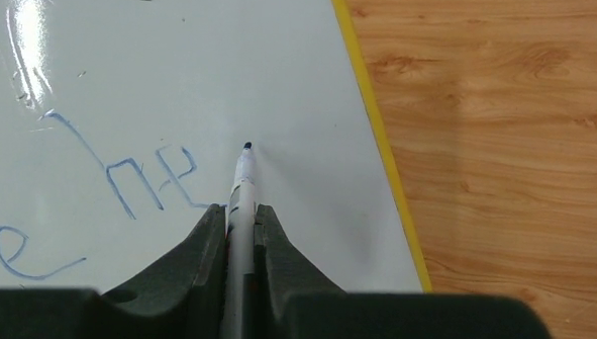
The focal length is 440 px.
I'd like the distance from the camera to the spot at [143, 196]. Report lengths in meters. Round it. It's 0.20 m away.
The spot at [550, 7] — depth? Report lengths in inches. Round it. Estimated at 15 in.
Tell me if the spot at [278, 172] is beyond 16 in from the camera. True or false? False.
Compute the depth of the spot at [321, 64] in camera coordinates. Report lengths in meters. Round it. That's 0.19 m.
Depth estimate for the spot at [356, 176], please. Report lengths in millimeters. Around 212 mm.
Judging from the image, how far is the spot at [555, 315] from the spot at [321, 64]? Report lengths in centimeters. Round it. 23 cm
